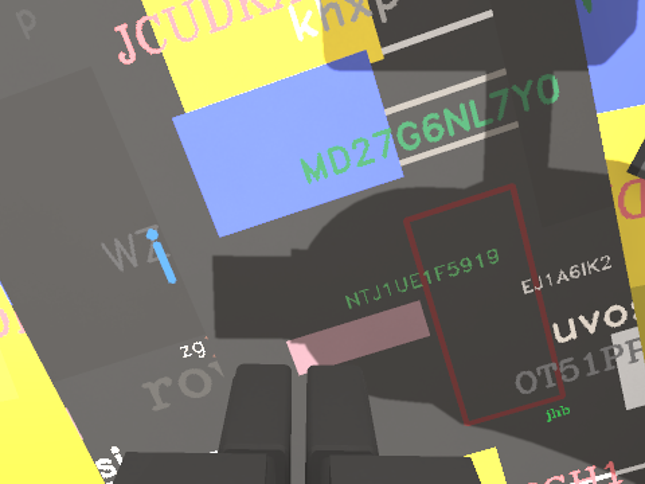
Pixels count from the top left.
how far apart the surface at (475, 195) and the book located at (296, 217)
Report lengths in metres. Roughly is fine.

0.05 m

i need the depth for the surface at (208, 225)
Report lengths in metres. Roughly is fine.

0.16 m

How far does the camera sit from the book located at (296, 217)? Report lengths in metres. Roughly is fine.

0.16 m

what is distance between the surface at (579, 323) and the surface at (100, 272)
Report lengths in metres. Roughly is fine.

0.13 m

